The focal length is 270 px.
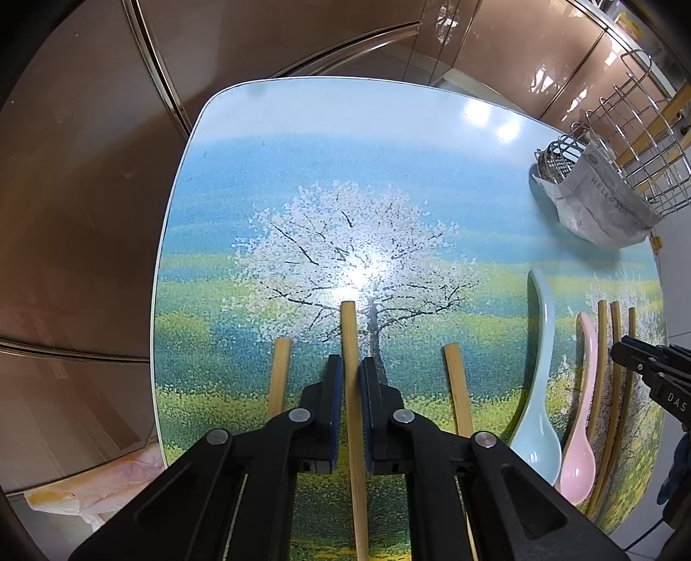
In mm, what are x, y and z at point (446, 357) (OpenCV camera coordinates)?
(51, 34, 134)

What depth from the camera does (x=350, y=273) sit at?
14.1cm

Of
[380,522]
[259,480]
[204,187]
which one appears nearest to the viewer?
[259,480]

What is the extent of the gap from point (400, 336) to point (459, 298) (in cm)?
4.2

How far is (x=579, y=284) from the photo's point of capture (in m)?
0.159

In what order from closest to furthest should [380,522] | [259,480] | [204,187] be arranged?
[259,480] → [380,522] → [204,187]

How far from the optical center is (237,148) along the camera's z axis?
0.153 meters

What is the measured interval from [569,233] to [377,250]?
182 millimetres

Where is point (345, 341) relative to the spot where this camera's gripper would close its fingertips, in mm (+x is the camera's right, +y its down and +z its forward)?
(-2, -11, 1)

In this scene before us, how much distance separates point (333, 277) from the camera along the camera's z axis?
0.457 feet

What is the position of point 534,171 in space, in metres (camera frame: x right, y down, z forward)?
(0.169, -0.112, 0.182)

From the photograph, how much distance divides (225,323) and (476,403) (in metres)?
0.145

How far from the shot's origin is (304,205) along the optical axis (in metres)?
0.148

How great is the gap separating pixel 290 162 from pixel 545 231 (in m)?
0.196

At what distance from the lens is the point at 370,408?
0.279 feet

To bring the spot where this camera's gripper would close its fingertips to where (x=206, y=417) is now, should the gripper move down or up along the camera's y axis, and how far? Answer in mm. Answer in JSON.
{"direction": "down", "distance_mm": 30}

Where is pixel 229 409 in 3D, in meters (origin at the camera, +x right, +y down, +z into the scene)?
(-0.062, 0.059, 0.118)

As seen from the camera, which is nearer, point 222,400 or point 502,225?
point 222,400

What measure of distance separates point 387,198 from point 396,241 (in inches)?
1.14

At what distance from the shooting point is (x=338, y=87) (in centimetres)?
17.8

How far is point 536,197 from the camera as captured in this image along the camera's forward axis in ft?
0.570

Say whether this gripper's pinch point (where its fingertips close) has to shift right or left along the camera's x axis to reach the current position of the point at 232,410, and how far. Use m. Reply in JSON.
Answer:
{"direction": "left", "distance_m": 0.060}

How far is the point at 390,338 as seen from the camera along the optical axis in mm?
135

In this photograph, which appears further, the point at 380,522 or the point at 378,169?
the point at 378,169

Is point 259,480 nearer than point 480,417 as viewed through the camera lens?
Yes

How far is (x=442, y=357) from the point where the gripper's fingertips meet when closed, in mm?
50

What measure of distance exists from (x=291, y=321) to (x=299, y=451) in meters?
0.074
